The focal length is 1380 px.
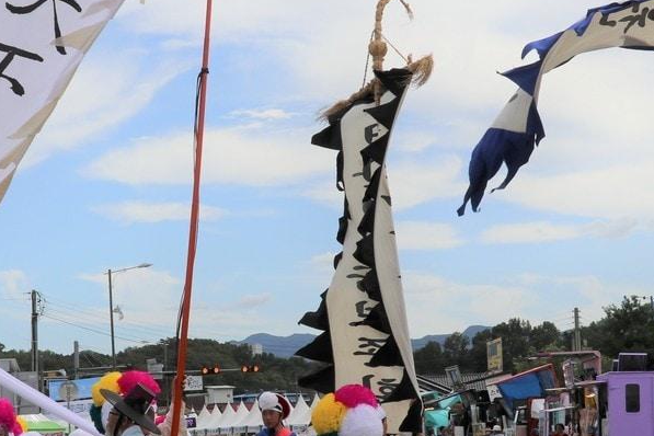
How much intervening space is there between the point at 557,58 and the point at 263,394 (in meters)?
5.83

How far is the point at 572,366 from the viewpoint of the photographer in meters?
39.3

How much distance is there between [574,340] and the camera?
76.4 m

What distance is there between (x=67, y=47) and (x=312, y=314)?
9.70ft

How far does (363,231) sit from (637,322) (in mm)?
62103

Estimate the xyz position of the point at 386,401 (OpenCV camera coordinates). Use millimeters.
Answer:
(431, 1346, 10146)

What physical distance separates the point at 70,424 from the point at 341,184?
9.02 ft

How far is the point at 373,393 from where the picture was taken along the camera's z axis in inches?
398

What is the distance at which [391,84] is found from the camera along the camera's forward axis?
10.3m

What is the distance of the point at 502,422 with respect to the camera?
154 feet

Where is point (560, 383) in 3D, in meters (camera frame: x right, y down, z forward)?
(6.91, 4.96, 41.81)

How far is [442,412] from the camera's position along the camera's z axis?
59.4 meters

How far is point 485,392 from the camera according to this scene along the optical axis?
50.8 m

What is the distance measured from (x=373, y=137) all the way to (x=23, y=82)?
9.20 ft

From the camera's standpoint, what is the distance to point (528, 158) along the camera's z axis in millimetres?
9247

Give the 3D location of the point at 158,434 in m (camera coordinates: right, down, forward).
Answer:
(-1.08, 1.39, 8.74)

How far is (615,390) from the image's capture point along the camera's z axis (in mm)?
27515

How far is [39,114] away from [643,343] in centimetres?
6303
